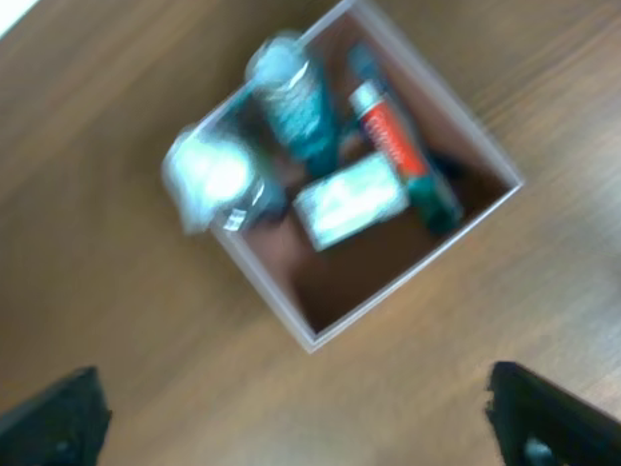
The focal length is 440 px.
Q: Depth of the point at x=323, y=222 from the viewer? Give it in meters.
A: 0.392m.
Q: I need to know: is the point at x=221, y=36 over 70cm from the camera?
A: Nope.
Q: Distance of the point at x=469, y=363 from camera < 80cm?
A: Yep.
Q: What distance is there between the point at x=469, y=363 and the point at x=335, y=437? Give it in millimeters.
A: 144mm.
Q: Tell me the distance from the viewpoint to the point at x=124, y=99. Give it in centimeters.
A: 45.2cm.
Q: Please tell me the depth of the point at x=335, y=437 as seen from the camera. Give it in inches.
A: 16.3in.
